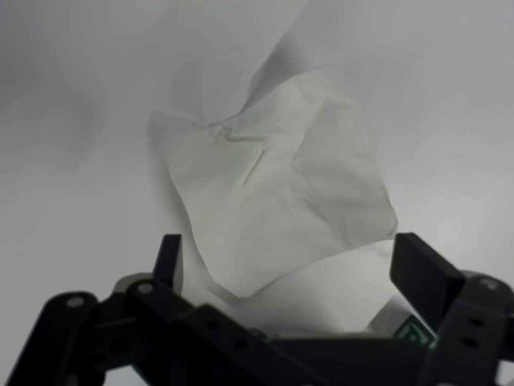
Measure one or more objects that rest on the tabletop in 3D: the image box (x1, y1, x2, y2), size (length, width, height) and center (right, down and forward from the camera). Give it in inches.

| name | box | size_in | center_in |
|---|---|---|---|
| crumpled white paper | [169, 70, 397, 298] | [4.6, 4.5, 0.7] | [0.5, 0.0, 9.5] |

